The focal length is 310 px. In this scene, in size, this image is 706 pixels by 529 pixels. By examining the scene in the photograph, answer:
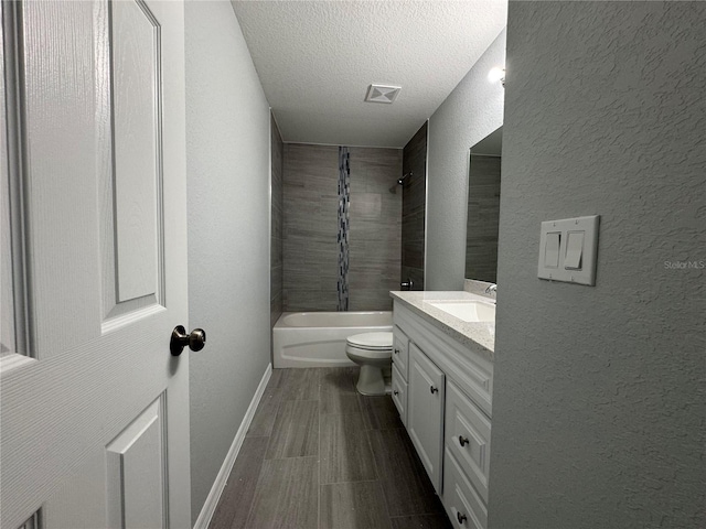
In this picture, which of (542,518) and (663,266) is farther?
(542,518)

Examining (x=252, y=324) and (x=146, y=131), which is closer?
(x=146, y=131)

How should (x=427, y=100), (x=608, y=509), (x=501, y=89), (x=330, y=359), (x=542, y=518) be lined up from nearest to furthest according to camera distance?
(x=608, y=509), (x=542, y=518), (x=501, y=89), (x=427, y=100), (x=330, y=359)

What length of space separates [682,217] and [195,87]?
1351 mm

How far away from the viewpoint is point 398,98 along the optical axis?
2.45m

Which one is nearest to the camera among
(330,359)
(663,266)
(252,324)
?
(663,266)

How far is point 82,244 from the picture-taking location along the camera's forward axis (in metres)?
0.41

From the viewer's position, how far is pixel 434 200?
8.90 feet

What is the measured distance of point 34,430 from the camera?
0.33 metres

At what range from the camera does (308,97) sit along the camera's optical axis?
248 cm

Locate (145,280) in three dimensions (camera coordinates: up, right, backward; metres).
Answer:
(-0.03, -0.38, -0.57)

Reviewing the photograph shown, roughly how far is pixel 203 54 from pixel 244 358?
155 centimetres

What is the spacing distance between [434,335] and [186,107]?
1262 millimetres

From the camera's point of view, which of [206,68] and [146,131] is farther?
[206,68]

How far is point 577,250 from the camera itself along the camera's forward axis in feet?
1.58

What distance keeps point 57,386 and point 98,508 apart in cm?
22

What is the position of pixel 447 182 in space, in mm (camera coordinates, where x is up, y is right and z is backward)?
(644, 739, -2432)

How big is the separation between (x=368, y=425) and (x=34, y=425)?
74.8 inches

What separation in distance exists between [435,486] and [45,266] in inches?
58.5

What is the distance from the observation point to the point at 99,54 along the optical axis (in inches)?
17.6

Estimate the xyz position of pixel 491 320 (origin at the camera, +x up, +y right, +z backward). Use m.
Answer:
(-0.28, 0.70, -1.58)

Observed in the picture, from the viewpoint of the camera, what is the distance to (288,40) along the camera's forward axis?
1804 millimetres

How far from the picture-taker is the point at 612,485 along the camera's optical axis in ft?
1.43
